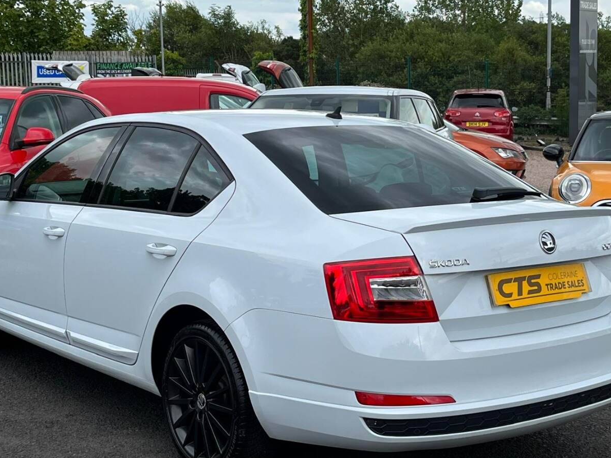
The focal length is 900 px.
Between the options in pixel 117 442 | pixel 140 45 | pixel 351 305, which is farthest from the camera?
pixel 140 45

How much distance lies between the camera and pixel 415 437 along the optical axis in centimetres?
316

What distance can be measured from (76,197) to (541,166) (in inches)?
679

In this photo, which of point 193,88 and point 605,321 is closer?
point 605,321

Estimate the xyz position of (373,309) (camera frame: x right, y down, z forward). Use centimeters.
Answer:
(24, 28, 312)

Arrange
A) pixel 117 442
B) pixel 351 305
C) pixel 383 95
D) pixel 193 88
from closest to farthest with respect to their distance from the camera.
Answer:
pixel 351 305 → pixel 117 442 → pixel 383 95 → pixel 193 88

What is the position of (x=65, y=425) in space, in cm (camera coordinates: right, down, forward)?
(-119, 97, 444)

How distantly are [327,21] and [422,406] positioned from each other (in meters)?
70.0

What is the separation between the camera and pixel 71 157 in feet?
16.0

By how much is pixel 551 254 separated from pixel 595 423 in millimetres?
1501

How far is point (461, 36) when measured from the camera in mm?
46407

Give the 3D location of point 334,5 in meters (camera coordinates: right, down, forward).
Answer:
(2.26, -17.53, 70.41)

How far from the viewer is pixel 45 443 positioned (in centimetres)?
418

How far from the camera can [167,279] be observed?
381 centimetres

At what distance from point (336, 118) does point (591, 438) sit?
1.95 meters

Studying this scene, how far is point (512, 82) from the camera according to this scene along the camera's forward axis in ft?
109

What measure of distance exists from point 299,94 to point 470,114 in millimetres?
12655

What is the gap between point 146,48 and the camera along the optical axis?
55.6 meters

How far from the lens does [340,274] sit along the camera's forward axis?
3173 mm

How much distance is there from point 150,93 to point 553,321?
10154 millimetres

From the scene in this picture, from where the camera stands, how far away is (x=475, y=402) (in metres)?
3.17

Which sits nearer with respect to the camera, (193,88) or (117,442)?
(117,442)

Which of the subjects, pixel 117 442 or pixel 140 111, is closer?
pixel 117 442
